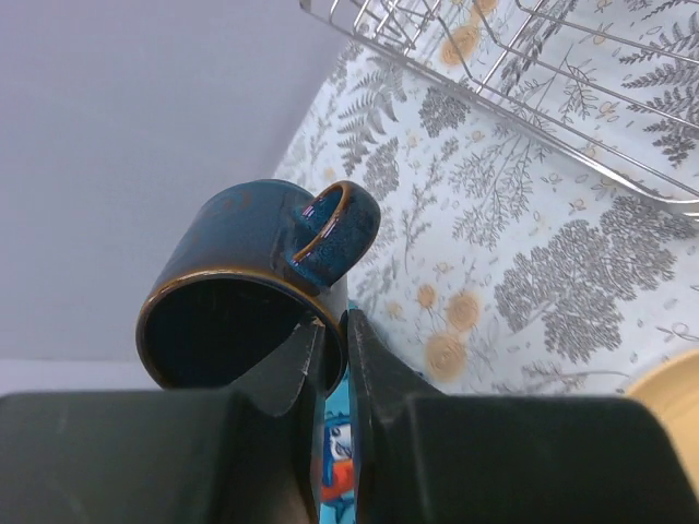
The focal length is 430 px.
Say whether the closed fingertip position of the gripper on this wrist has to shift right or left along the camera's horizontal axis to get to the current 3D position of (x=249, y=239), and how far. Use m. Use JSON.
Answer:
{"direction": "left", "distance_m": 0.026}

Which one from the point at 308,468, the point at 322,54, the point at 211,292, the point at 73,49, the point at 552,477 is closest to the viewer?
the point at 552,477

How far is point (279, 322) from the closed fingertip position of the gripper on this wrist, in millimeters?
30

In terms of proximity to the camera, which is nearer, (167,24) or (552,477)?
(552,477)

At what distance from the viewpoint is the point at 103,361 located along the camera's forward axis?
677mm

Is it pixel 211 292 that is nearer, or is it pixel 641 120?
pixel 211 292

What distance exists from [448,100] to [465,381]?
253 millimetres

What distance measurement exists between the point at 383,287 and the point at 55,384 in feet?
1.672

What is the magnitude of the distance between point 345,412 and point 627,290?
22.4 centimetres

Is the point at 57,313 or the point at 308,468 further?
the point at 57,313

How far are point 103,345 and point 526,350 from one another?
0.622m

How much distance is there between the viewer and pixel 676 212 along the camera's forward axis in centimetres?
25.5

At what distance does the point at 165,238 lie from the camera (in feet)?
1.988

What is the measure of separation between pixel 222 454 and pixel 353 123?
49.2 cm

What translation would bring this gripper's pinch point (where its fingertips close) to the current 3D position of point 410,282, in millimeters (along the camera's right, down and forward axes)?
(64, -3, 242)

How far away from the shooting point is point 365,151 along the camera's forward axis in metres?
0.470

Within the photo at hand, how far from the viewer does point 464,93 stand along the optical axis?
38.4 centimetres

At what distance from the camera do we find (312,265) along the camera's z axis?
4.73 inches

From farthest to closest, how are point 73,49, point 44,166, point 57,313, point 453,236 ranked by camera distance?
point 57,313 → point 44,166 → point 73,49 → point 453,236

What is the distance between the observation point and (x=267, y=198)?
15.1cm

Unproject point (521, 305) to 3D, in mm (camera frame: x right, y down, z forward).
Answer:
(132, 29, 313)

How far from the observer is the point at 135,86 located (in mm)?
478

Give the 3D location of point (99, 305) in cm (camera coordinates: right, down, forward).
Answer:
(-35.1, 5.7, 62.0)

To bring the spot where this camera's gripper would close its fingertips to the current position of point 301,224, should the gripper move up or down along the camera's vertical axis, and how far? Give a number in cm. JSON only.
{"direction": "up", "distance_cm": 3.2}

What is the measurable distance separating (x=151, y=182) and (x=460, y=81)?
39.3 cm

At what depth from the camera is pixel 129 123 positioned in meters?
0.497

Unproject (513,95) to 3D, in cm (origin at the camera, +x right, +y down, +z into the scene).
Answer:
(14.2, -14.0, 35.0)
